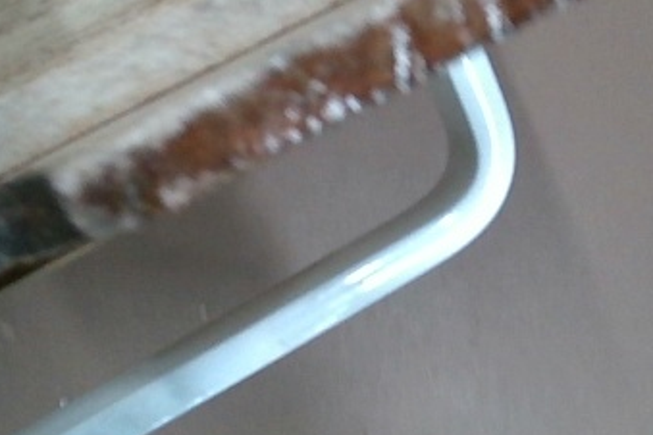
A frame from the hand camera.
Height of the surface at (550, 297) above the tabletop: 0 mm.
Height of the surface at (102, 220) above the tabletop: 157 mm.
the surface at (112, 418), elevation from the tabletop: 134 mm.
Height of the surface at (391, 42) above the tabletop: 161 mm.
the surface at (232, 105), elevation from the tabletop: 160 mm.
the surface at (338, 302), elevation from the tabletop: 136 mm.
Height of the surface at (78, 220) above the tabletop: 157 mm.
